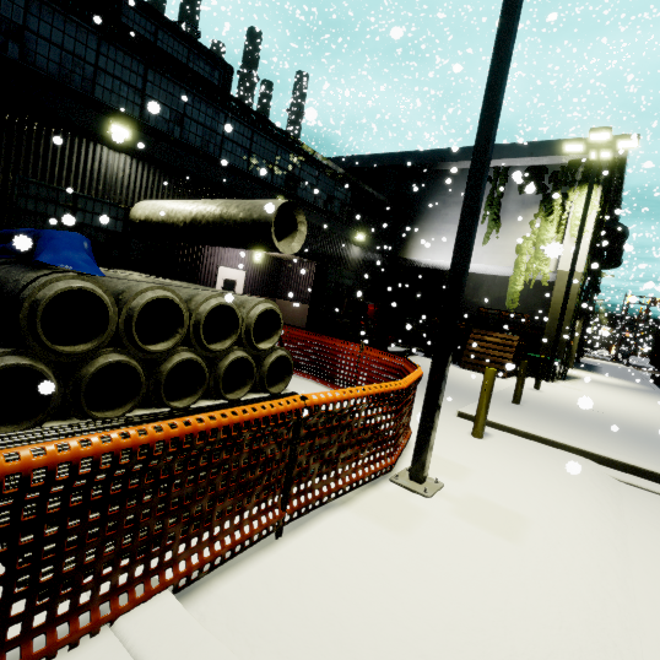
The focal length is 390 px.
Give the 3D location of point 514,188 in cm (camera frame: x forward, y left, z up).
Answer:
(1963, -915, 706)

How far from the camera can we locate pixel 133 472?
2.14 metres

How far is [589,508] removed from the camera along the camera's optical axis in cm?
522

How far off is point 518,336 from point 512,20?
14303mm

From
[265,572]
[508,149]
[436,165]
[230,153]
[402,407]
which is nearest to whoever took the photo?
[265,572]

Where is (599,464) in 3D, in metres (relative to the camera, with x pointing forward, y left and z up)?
(7.26, -4.89, -2.44)

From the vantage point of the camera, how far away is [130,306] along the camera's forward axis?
205 inches

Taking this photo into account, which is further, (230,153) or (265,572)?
(230,153)

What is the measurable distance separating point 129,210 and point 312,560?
10434 mm

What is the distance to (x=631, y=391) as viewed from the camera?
18.6 metres

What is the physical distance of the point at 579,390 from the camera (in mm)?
15740

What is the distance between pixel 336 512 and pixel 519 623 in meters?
1.70

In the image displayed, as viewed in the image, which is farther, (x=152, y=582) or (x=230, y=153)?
(x=230, y=153)

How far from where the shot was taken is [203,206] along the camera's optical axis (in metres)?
8.86

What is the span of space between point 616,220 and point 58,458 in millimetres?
31736

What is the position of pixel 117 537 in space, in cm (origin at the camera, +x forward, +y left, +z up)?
(212, 116, -113)

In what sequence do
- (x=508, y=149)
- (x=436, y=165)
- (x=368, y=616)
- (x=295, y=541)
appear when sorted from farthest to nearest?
(x=436, y=165) → (x=508, y=149) → (x=295, y=541) → (x=368, y=616)

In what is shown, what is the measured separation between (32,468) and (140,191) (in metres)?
10.7

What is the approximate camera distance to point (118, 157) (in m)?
9.97

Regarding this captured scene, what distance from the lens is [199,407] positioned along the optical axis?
5748 mm

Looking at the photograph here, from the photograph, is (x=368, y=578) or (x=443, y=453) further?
(x=443, y=453)

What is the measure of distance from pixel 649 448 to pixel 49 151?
14.6 meters

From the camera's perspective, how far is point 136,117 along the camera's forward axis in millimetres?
10272
